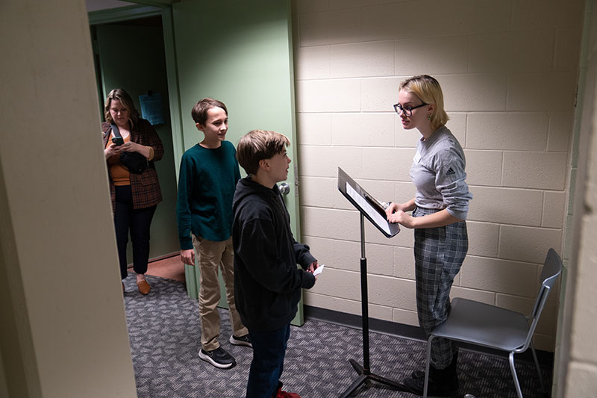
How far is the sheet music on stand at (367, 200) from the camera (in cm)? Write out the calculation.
Edge pixels: (337, 175), (398, 233)
Physical size ≈ 38.0 cm
Size in the image = √((398 - 337)² + (233 - 175)²) = 84 px
Focal length ≈ 460 px
Depth = focal length × physical size / size in the image = 460 × 38.0 / 84 = 208.1 cm
